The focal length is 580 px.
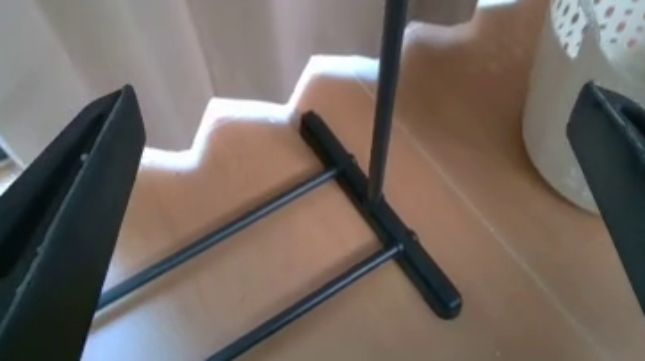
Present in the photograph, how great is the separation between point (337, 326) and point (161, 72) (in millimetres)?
437

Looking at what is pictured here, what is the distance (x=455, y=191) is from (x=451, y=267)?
13.5 cm

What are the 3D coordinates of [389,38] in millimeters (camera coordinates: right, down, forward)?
(69, -149, 596)

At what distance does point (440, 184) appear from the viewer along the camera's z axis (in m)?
0.968

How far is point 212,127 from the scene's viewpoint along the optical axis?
1022 millimetres

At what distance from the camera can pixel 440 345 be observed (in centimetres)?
83.3

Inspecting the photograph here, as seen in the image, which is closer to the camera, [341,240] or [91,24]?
[91,24]

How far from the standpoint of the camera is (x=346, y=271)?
2.899 ft

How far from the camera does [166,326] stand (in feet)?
2.781

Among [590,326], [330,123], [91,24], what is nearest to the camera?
[91,24]

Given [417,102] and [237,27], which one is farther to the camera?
[417,102]

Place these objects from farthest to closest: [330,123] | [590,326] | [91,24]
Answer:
1. [330,123]
2. [590,326]
3. [91,24]

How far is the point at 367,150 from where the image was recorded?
1.000 meters

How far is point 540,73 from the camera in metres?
0.839

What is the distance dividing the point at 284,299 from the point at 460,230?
0.295 meters

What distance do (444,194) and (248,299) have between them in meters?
0.354

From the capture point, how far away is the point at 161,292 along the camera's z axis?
0.873 m

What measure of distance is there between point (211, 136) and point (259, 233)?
208 millimetres

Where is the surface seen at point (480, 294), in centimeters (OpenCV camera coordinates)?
(23.1, 16.6, 87.1)

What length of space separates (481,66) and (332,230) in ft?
1.471

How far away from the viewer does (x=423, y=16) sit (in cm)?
109.8

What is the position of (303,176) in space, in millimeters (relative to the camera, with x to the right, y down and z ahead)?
(-31, -7, 972)

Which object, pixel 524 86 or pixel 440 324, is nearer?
pixel 440 324
